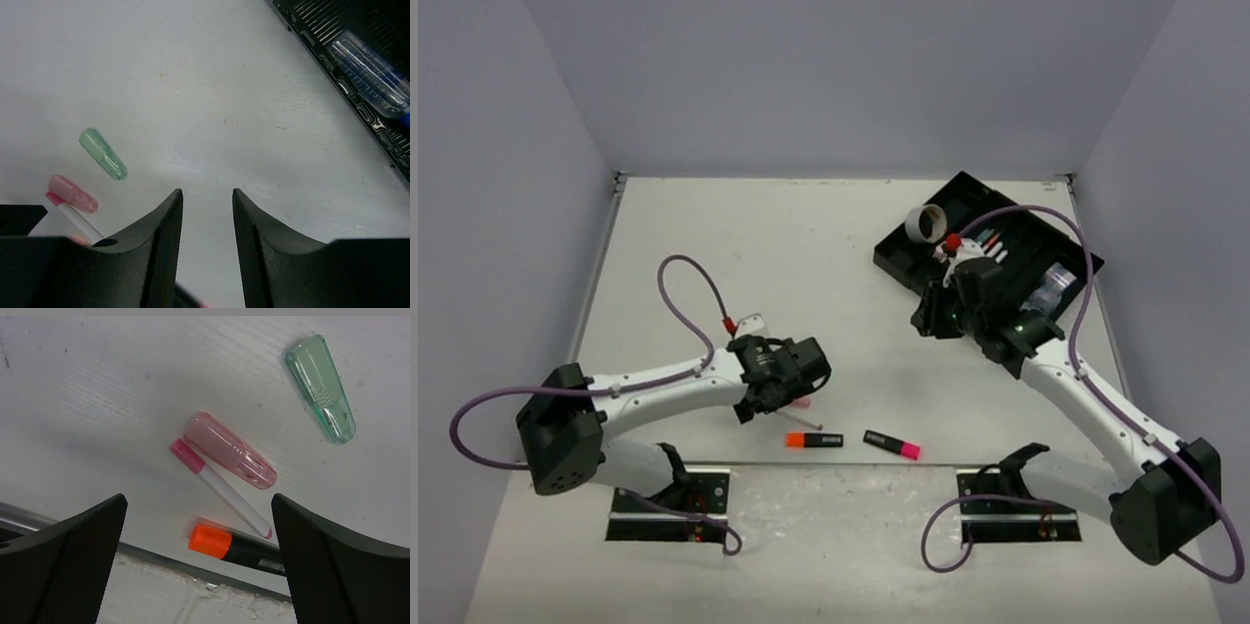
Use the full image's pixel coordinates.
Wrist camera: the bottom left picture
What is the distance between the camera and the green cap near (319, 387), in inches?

7.2 inches.

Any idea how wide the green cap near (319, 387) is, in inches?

1.1 inches.

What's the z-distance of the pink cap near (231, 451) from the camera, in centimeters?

19.1 centimeters.

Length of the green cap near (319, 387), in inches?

3.3 inches.

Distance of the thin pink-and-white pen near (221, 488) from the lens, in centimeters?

21.1 centimeters.

